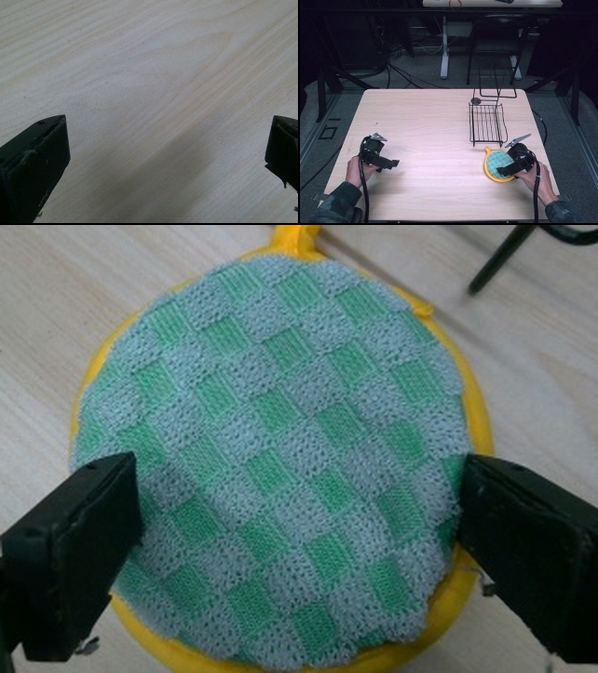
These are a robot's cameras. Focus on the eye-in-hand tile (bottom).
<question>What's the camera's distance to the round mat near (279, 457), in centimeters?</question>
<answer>9.9 centimeters</answer>
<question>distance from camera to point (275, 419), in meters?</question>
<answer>0.100 meters</answer>
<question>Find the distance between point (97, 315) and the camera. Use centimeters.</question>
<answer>13.7 centimeters</answer>
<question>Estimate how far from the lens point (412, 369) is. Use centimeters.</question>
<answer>10.3 centimeters</answer>
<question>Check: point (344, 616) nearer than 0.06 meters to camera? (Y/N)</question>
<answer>N</answer>
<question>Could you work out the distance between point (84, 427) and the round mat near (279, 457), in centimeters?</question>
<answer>5.1 centimeters</answer>
